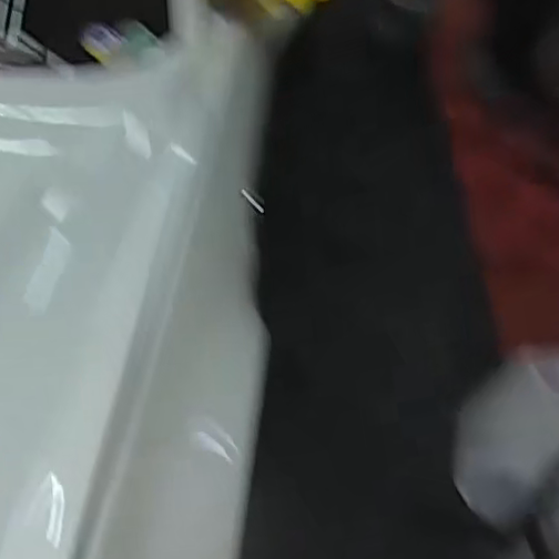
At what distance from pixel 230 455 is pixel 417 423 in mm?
969

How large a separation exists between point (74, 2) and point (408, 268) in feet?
4.40

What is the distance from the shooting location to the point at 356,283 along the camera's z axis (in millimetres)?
1840

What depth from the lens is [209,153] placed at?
111.5 centimetres

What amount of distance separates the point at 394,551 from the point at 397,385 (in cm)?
40.8

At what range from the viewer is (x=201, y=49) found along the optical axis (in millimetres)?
1345

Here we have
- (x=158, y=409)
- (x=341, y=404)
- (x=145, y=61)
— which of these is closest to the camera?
(x=158, y=409)

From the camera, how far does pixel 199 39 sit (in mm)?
1345

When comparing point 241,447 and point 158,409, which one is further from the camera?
point 241,447

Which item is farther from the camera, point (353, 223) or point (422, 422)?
point (353, 223)

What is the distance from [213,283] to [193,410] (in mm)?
220

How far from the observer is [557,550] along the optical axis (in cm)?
138.4

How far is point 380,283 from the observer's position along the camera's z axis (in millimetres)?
1834

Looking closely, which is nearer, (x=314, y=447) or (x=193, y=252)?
(x=193, y=252)

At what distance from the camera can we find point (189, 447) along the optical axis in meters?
0.78

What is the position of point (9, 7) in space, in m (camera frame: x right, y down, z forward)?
(-0.793, -0.790, 2.041)

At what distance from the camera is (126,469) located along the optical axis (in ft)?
2.34

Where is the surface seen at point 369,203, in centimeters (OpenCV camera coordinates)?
(23.7, -19.6, 191.9)

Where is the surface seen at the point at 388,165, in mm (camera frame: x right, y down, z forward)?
(299, -309, 2026)

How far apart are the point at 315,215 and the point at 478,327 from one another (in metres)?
0.51

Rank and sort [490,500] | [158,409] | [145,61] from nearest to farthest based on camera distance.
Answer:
[158,409], [145,61], [490,500]

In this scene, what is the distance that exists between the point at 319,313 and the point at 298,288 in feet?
0.28

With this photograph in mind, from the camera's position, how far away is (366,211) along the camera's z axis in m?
1.90
